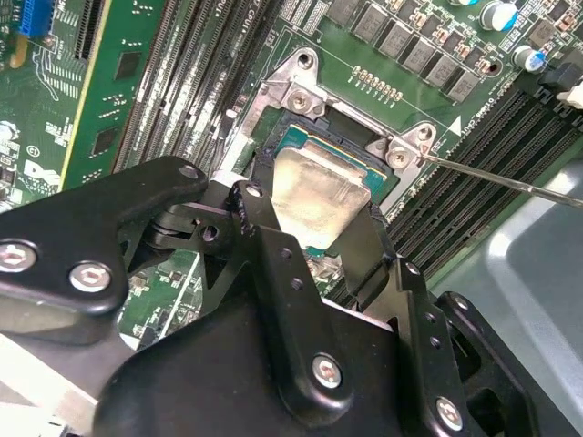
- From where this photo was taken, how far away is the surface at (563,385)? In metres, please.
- Around 0.123 metres
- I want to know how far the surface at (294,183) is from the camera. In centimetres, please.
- Around 14.4 centimetres
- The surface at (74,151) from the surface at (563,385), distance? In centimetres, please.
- Around 18.2 centimetres
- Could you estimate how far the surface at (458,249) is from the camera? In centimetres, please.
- Around 17.8 centimetres
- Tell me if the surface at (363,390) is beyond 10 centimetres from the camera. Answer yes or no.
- No
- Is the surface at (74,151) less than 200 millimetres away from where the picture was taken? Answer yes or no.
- Yes
